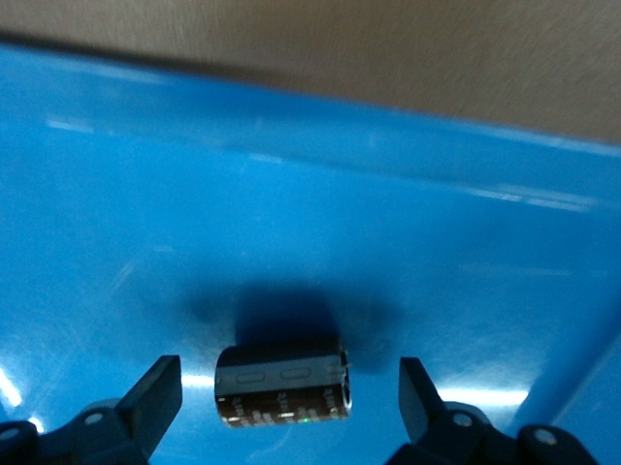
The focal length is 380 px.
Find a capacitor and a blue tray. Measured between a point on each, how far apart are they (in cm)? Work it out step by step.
Capacitor: at (283, 381), depth ≈ 13.4 cm
Blue tray: at (437, 242), depth ≈ 13.0 cm
Offset across the image ≈ 7.3 cm
Depth offset = 13.4 − 13.0 = 0.4 cm
Distance = √(offset across the image² + depth offset²) = √(7.3² + 0.4²) = 7.3 cm
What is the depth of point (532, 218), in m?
0.12
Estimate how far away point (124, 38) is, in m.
0.10
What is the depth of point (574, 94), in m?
0.10
